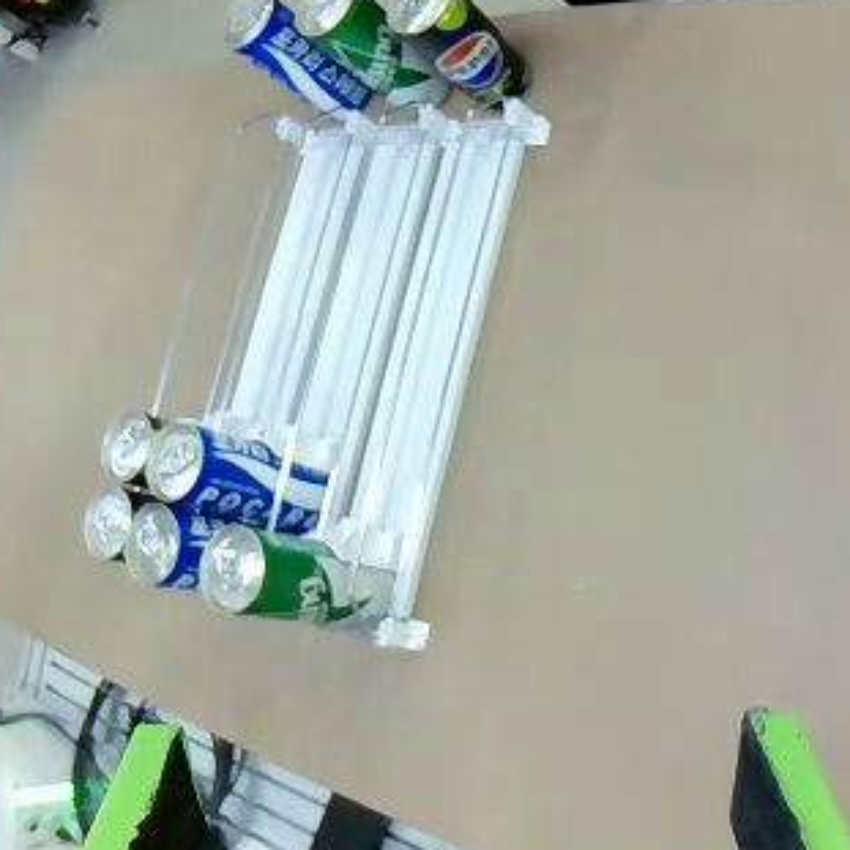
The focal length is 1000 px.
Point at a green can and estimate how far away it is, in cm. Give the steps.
Position in the image: (277, 578)
Edge pixels: (288, 618), (303, 540)
Apparent size = √((303 − 288)² + (618 − 540)²) = 79 px
Physical size ≈ 4.7 cm
Depth = focal length × physical size / apparent size = 1000 × 4.7 / 79 = 59.5 cm
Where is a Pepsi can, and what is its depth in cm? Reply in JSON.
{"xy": [222, 476], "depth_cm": 60.8}
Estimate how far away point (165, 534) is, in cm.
59.2
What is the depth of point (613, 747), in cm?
56.6
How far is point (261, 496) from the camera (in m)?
0.639
